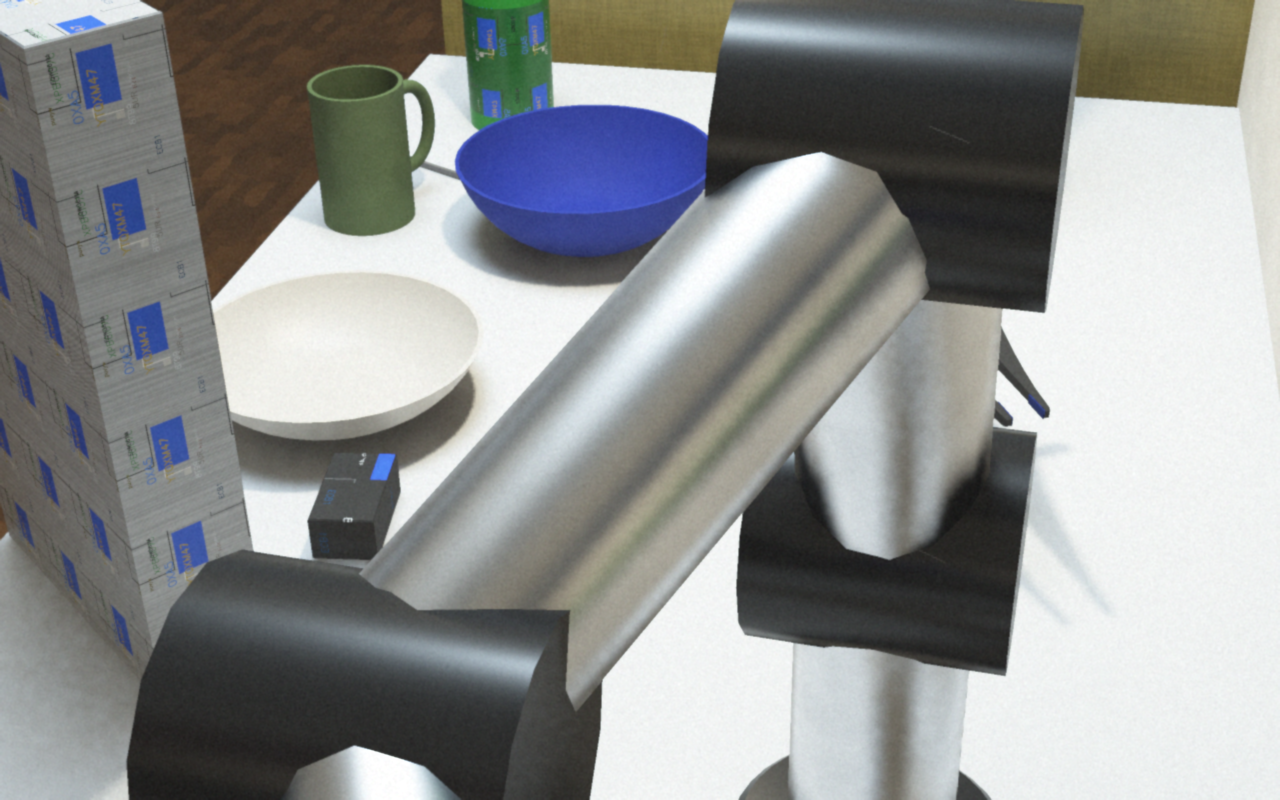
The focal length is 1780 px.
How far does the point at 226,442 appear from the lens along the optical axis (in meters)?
0.80

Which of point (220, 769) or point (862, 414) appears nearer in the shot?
point (220, 769)

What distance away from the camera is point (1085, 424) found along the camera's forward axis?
103.5cm

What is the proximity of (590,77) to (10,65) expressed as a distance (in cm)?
85.5

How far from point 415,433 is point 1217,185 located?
63.8 cm

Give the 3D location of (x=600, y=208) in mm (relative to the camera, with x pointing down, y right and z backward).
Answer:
(-138, -28, -1281)

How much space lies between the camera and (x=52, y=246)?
0.72 m

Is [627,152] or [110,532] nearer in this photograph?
[110,532]

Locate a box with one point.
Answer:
[354,506]

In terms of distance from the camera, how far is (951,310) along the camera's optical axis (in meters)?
0.52

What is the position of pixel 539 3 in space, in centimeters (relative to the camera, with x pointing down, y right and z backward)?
(-30.4, -7.7, -136.1)

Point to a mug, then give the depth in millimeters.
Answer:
[367,147], 1226 millimeters

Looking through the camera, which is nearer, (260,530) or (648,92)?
(260,530)

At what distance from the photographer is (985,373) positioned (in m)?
0.55

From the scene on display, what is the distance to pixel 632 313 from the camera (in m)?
0.47

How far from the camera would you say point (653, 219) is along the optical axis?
46.32 inches

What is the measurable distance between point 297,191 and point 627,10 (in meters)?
1.62

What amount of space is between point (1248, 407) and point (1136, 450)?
0.287ft

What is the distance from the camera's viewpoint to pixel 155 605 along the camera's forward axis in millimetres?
813
